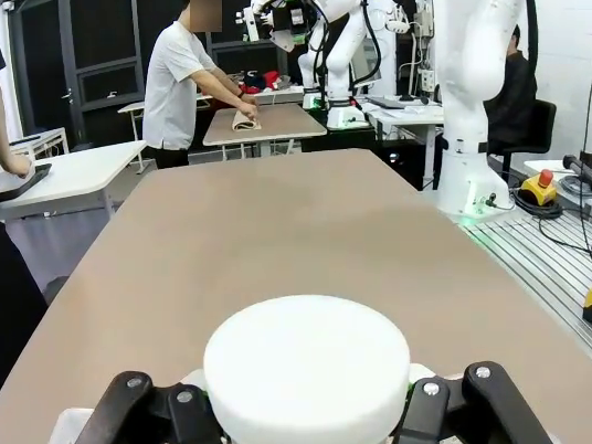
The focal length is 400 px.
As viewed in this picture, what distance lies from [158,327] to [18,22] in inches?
205.69

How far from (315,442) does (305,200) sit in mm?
656

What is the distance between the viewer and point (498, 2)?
0.711 m

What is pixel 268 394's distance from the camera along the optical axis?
0.283ft

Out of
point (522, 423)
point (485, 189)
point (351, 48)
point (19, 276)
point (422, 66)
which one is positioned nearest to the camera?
point (522, 423)

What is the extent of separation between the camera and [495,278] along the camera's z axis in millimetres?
444

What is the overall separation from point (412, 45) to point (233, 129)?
3573 millimetres

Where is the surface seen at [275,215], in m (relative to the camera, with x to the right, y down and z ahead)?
(-0.034, -0.010, 0.671)

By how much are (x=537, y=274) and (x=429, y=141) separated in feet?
4.970

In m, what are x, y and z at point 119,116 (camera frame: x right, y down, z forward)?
(-2.138, -1.280, 4.415)

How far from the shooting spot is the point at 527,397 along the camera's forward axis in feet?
0.901

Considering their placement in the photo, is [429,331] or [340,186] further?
[340,186]

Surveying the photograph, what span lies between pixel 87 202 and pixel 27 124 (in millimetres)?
4334

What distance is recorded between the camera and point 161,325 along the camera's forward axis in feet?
1.344

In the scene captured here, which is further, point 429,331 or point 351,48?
point 351,48

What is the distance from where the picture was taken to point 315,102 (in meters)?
2.660

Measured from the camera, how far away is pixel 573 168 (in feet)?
3.245

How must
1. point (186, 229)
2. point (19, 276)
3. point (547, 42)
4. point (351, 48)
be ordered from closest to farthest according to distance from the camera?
point (186, 229)
point (19, 276)
point (351, 48)
point (547, 42)

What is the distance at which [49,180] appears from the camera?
1.081m

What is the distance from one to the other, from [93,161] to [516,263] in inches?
50.65

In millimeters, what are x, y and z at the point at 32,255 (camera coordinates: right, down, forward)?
(-1866, 228, 2395)

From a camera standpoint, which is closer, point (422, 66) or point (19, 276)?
point (19, 276)

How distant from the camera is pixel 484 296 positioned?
1.361ft
